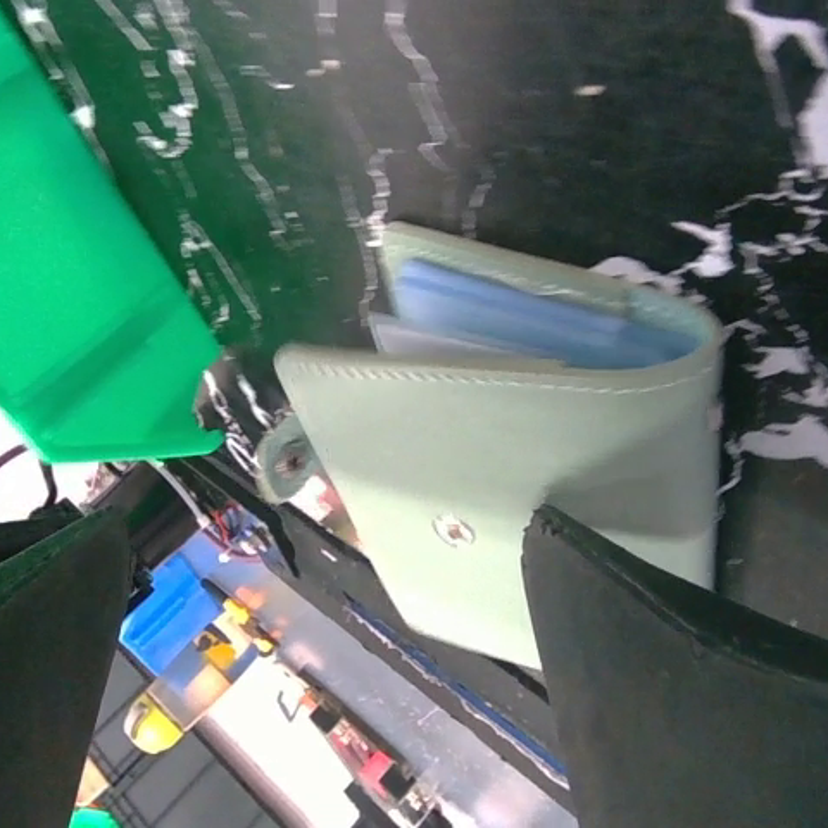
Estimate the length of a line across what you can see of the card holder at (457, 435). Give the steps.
Real size ≈ 8.2 cm
Opposite edges: (290, 401), (715, 508)
Apparent size = √((715 - 290)² + (508 - 401)²) = 438 px
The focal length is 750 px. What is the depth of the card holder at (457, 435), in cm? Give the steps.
Depth = focal length · real size / apparent size = 750 · 8.2 / 438 = 14.0 cm
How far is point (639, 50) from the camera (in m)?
0.097
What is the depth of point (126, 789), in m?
2.205
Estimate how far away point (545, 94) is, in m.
0.112
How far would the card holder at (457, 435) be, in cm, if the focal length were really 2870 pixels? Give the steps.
Depth = focal length · real size / apparent size = 2870 · 8.2 / 438 = 53.7 cm
